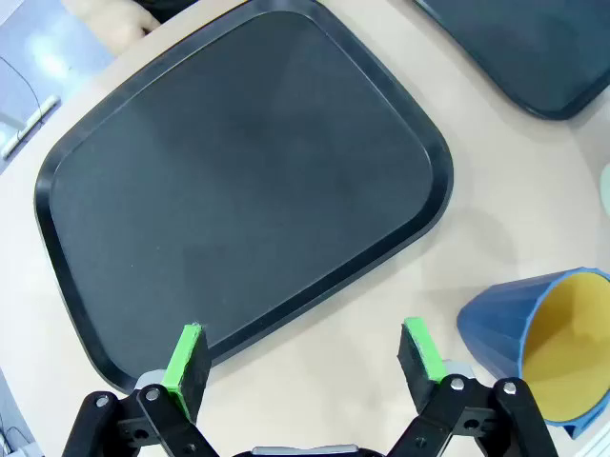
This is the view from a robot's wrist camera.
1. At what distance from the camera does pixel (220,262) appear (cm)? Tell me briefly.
The camera is separated from pixel (220,262) by 25.8 centimeters.
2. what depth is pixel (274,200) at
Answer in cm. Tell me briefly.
Seen from the camera, pixel (274,200) lies at a depth of 25.9 centimeters.
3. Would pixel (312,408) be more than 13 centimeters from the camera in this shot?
yes
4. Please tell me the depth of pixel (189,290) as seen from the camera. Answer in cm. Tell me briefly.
The range from the camera to pixel (189,290) is 25.8 centimeters.
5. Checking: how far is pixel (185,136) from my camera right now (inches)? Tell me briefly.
Relative to the camera, pixel (185,136) sits at a depth of 10.9 inches.
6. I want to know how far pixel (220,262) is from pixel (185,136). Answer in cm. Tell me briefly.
In the real scene, pixel (220,262) and pixel (185,136) are separated by 11.3 centimeters, point to point.
